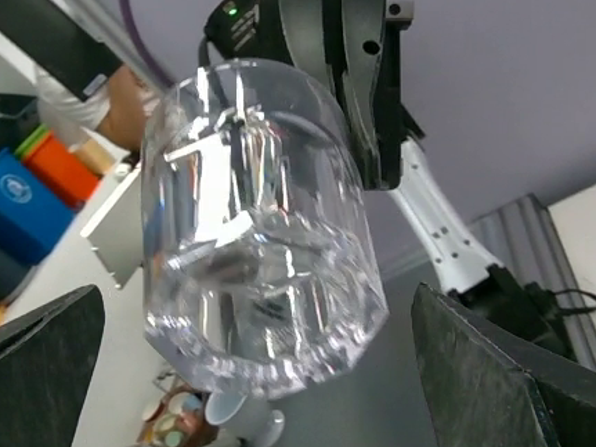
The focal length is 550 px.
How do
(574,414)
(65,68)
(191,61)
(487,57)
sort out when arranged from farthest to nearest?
(65,68) > (191,61) > (487,57) > (574,414)

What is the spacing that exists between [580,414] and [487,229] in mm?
797

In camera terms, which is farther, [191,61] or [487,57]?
[191,61]

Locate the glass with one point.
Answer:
(257, 234)

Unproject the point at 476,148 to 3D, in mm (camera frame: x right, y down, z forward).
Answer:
(252, -106, 780)

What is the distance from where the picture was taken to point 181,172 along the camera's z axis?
6.26 inches

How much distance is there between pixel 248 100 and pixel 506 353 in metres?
0.112

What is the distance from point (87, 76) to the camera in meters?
0.813

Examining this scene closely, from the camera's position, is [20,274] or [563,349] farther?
[20,274]

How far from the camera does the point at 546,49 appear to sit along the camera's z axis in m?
0.685

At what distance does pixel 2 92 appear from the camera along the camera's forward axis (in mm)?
2819

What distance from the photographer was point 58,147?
280.6 cm

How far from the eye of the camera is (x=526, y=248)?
74.6cm

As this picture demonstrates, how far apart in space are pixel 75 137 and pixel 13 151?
0.332 m

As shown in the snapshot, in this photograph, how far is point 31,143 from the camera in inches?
105.54

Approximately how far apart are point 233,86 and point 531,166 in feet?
2.314

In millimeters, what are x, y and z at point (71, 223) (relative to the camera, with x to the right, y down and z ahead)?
(-1136, 0, 2665)

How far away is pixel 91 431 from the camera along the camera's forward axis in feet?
7.450
